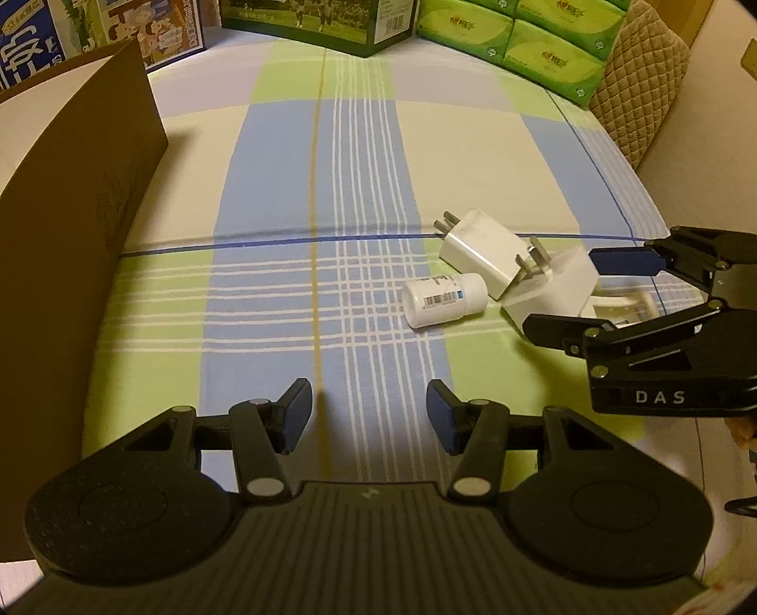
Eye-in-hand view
pixel of the green milk carton case ... (321,23)
flat two-prong charger (x, y) ... (483,250)
